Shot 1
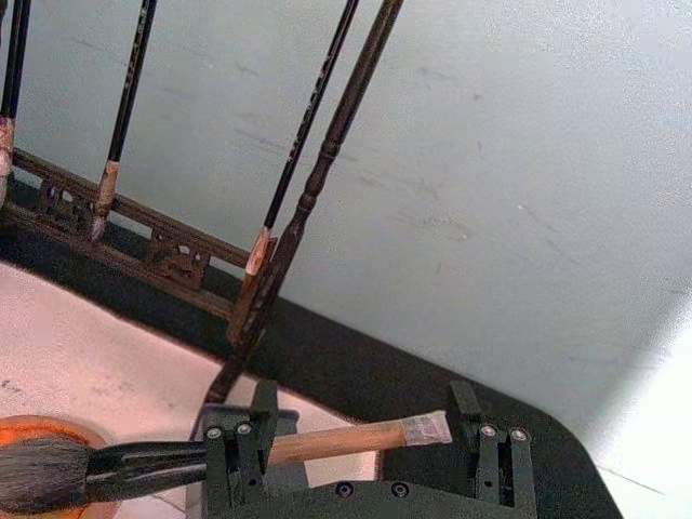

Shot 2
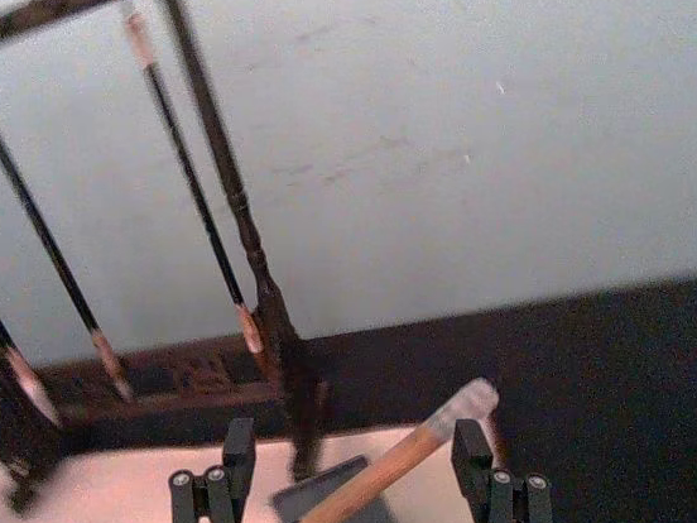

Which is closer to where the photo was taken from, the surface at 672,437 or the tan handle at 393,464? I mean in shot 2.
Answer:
The tan handle at 393,464.
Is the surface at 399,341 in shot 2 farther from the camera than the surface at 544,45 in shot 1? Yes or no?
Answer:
Yes.
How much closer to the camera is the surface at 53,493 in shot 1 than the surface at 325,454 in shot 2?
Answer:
183 mm.
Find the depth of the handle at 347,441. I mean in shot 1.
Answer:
About 211 mm.
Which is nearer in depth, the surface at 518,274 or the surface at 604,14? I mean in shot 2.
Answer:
The surface at 604,14.
